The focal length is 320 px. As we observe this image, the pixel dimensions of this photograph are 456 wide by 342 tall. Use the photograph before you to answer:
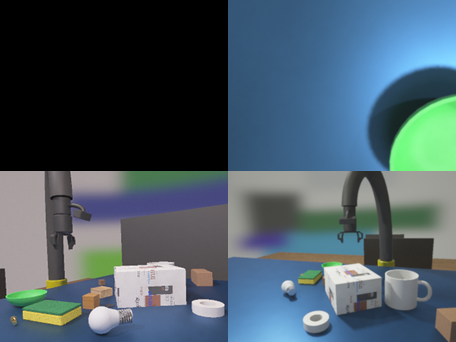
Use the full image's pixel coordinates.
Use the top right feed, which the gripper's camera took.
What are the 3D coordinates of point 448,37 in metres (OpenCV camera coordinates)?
(0.078, -0.035, 0.238)

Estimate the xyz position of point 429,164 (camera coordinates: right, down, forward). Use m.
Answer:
(0.074, 0.067, 0.267)

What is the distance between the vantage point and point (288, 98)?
249 mm

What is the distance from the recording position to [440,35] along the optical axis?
0.237 m

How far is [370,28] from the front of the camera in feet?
0.767

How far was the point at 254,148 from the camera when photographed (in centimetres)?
26.2

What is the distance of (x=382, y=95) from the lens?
250 millimetres

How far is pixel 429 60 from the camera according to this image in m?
0.243

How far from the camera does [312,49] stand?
0.237m

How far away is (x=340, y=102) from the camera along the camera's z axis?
25.1 cm

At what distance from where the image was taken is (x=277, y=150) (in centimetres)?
26.3
